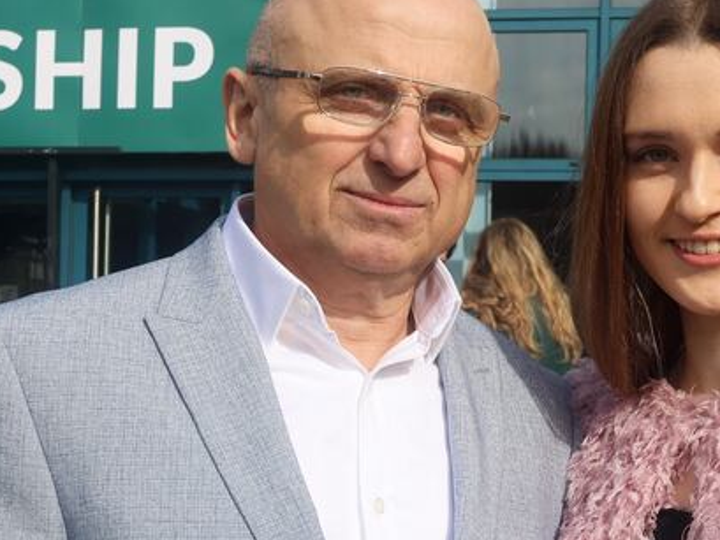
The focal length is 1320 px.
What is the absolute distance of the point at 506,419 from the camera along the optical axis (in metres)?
2.19

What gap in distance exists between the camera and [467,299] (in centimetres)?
523

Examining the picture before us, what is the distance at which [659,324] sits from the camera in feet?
7.70

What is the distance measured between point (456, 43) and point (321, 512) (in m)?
0.75

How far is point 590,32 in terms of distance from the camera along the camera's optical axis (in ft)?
26.8

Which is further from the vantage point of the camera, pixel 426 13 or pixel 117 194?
pixel 117 194

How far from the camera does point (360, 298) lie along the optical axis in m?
2.09

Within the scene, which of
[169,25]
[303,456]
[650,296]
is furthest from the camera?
[169,25]

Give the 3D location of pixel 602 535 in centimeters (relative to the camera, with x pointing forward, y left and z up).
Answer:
(210, -38, -42)

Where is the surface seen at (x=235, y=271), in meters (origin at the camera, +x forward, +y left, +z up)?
(2.12, 0.20, 0.00)

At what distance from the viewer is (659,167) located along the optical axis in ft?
7.05

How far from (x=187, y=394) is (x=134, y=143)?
6389mm

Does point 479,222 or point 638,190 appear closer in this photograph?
point 638,190

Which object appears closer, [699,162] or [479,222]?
[699,162]

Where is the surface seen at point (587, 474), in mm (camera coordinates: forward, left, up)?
(2222, -378, -341)

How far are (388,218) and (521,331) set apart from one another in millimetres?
3139

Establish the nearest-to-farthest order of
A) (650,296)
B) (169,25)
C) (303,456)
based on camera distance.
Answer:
(303,456)
(650,296)
(169,25)

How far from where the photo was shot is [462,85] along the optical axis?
2064 mm

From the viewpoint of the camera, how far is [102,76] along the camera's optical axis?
8.12 metres

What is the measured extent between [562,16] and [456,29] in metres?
6.34

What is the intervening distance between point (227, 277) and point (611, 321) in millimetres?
685

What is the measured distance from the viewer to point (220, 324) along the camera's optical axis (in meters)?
1.99

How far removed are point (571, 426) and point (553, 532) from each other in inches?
10.4
